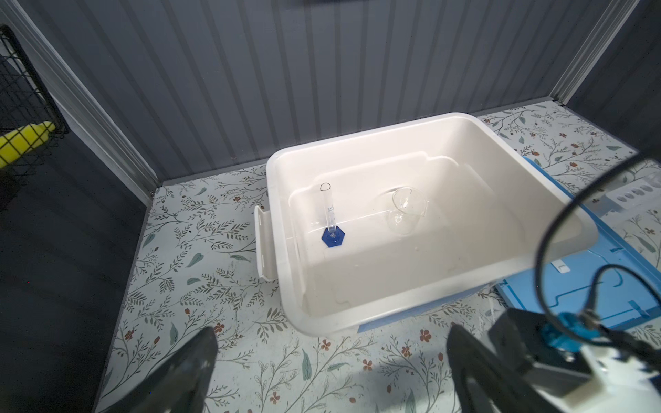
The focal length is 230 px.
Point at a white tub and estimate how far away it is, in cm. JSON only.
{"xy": [494, 204], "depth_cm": 33.7}
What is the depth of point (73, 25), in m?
0.360
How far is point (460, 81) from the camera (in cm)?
61.7
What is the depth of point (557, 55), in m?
0.638
